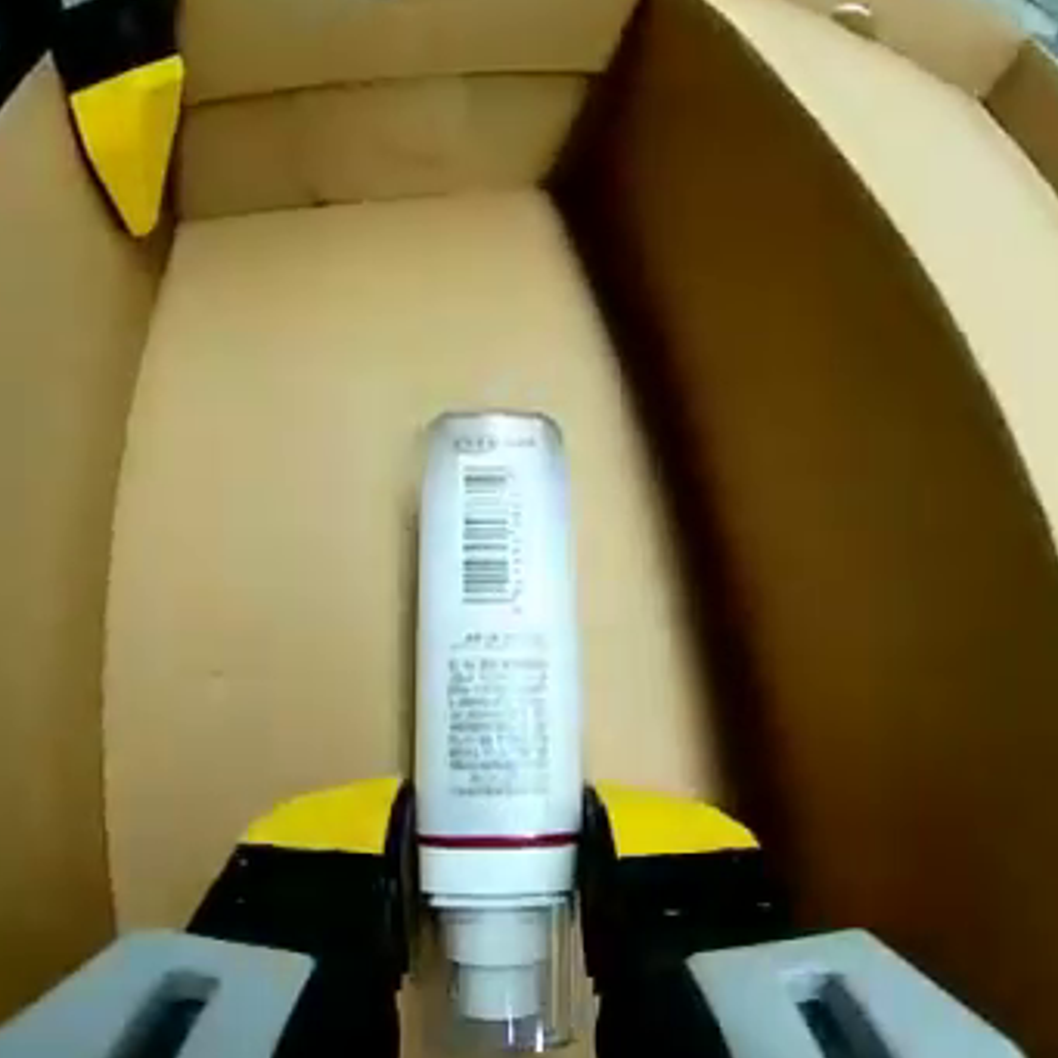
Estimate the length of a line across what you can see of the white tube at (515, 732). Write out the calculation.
Physical span ≈ 2.7 cm
Endpoints: (417, 732), (578, 732)
Apparent span = 578 - 417 = 161 px
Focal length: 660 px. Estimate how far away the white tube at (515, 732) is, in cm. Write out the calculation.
Depth = focal length × physical span / apparent span = 660 × 2.7 / 161 = 11.1 cm
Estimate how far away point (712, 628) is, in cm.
14.0
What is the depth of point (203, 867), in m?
0.113
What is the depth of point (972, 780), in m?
0.069
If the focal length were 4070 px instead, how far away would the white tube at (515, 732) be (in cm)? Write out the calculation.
Depth = focal length × physical span / apparent span = 4070 × 2.7 / 161 = 68.3 cm
